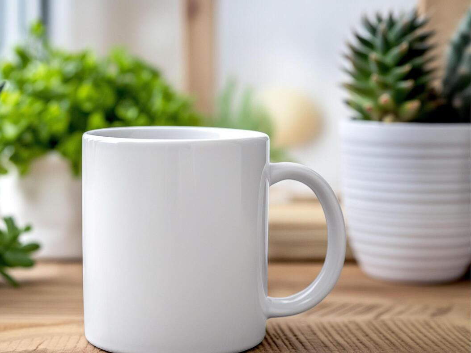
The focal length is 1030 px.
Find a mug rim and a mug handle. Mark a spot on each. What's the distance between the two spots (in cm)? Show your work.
Mug rim: pixel (172, 134), depth ≈ 48.3 cm
Mug handle: pixel (332, 242), depth ≈ 45.5 cm
Offset in the image plane ≈ 8.5 cm
Depth offset = 48.3 - 45.5 = 2.8 cm
Total distance = √(offset in the image plane² + depth offset²) = √(8.5² + 2.8²) = 8.9 cm
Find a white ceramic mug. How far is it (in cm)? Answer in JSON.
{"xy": [187, 241], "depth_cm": 43.1}
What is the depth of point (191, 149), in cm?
42.7
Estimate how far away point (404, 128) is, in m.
0.55
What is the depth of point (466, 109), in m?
0.57
